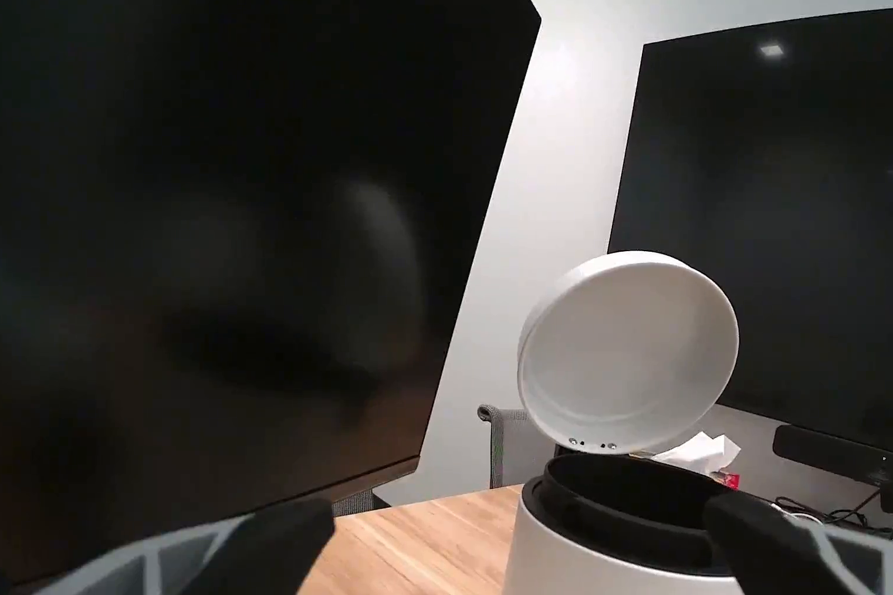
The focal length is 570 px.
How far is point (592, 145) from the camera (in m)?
1.810
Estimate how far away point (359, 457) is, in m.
0.360
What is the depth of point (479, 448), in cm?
209.5
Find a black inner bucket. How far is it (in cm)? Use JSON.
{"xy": [603, 513], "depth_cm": 30.6}
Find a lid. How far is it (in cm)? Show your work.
Location: (629, 339)
Edges: (518, 352), (737, 352)
Size in the image = 737 - 518 = 219 px
Physical size ≈ 17.4 cm
Distance = focal length * physical size / size in the image = 570 * 17.4 / 219 = 45.3 cm
